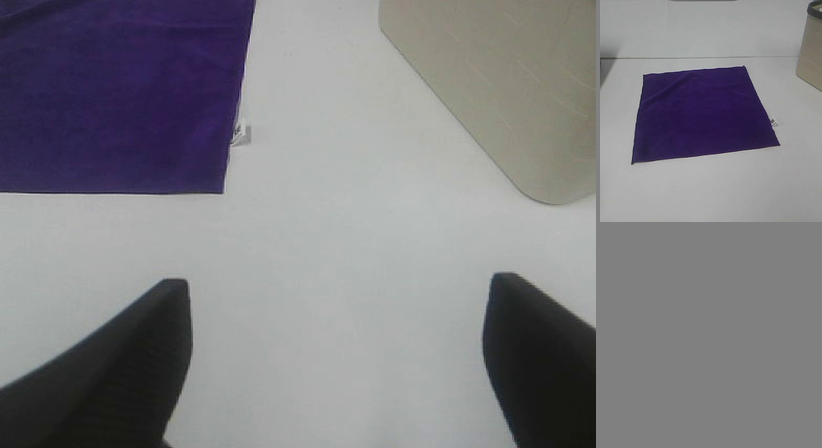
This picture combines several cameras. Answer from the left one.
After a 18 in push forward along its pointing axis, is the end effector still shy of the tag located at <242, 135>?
No.
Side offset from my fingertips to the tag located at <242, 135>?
Left by 3.1 in.
